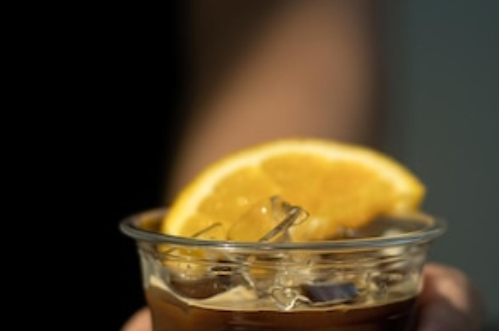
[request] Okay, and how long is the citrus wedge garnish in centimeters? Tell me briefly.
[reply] It's about 7.5 cm long.
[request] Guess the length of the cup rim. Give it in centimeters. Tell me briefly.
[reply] around 9.2 cm
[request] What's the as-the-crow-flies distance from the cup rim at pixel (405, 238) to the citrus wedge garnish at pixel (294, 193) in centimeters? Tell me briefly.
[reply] It comes to 4.9 cm.
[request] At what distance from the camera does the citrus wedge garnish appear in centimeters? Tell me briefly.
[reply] Around 58.9 cm.
